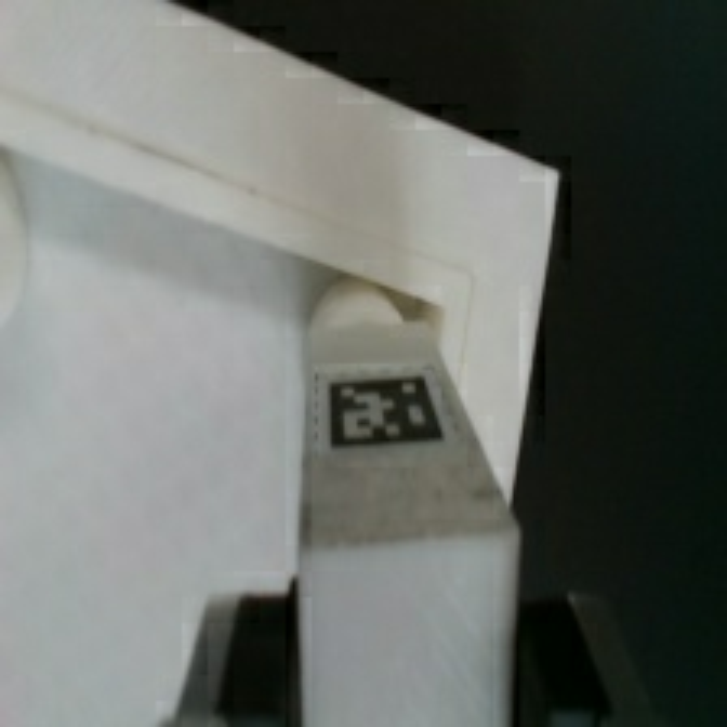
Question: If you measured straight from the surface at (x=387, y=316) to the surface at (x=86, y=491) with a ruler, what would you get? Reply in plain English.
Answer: The surface at (x=86, y=491) lies at a distance from the surface at (x=387, y=316) of about 101 millimeters.

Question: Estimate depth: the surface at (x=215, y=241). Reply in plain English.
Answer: The range from the camera to the surface at (x=215, y=241) is 158 millimeters.

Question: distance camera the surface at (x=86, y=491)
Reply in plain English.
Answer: The surface at (x=86, y=491) is at a depth of 162 millimeters.

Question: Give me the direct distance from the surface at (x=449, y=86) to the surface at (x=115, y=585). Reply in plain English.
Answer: The real-world distance between the surface at (x=449, y=86) and the surface at (x=115, y=585) is approximately 141 millimeters.

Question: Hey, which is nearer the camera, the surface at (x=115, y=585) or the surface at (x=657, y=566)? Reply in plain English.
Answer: When the surface at (x=115, y=585) and the surface at (x=657, y=566) are compared by distance to the camera, the closer is the surface at (x=115, y=585).

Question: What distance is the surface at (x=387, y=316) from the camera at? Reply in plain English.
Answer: Relative to the camera, the surface at (x=387, y=316) sits at a depth of 145 millimeters.

